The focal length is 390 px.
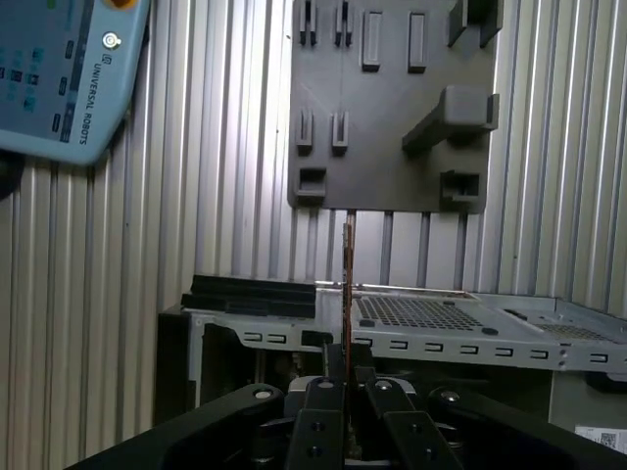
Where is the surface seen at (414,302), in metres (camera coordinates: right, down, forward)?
(0.087, 0.054, 0.333)

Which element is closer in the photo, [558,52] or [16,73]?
[16,73]

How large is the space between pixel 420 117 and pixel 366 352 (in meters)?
0.306

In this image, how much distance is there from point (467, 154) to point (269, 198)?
209mm

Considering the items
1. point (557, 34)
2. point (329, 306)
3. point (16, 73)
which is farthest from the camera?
point (557, 34)

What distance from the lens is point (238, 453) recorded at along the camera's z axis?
0.099m

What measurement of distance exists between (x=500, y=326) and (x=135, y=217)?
356mm

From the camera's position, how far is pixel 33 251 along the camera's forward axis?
413mm

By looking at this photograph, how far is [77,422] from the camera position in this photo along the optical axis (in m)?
0.421

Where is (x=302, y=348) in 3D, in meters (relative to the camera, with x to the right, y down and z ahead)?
(-0.007, 0.068, 0.241)

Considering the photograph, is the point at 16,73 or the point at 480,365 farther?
the point at 16,73

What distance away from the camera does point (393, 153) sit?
0.396m

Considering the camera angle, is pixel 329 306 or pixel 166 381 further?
pixel 329 306

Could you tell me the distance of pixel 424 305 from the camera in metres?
0.319

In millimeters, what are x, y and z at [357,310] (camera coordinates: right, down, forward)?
(32, 53, 287)

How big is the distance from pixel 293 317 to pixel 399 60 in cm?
28.7

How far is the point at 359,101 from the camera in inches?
15.45

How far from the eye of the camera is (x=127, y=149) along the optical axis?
0.406m

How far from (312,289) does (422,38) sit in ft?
0.918

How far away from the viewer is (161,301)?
41.0 cm

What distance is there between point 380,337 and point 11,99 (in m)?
0.411

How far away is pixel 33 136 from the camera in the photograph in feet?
1.216

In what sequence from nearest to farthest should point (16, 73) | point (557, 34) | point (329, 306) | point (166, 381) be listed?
point (166, 381) < point (329, 306) < point (16, 73) < point (557, 34)
